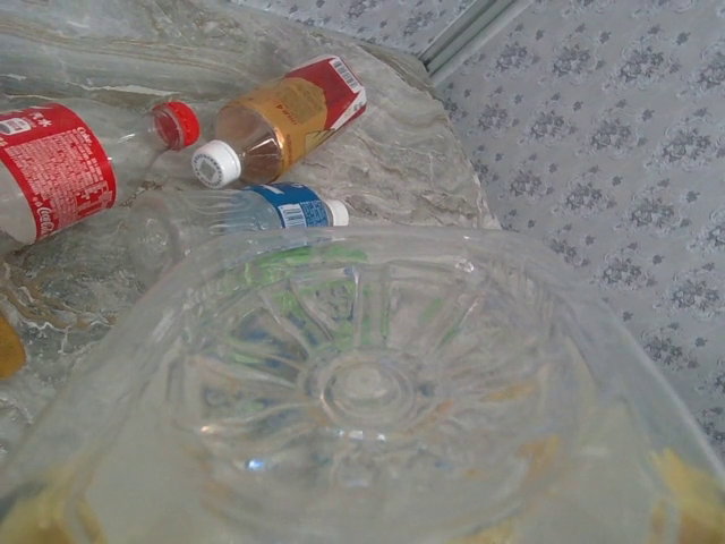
Pixel (x=83, y=377) lies at roughly 9.0 inches from the camera.
Between the amber bottle seen at (x=283, y=119) and the red-labelled bottle seen at (x=57, y=170), the greater distance from the camera belongs to the amber bottle.
Between pixel (x=338, y=198) and pixel (x=407, y=129), the one that lies farther from the camera is pixel (x=407, y=129).
The distance of the amber bottle seen at (x=283, y=119) from the red-labelled bottle seen at (x=57, y=170) is about 6.2 inches.
Pixel (x=429, y=109) has a depth from the camera of 24.6 inches.
In this photo, of pixel (x=295, y=127) and pixel (x=404, y=143), the one closer to the camera is pixel (x=295, y=127).
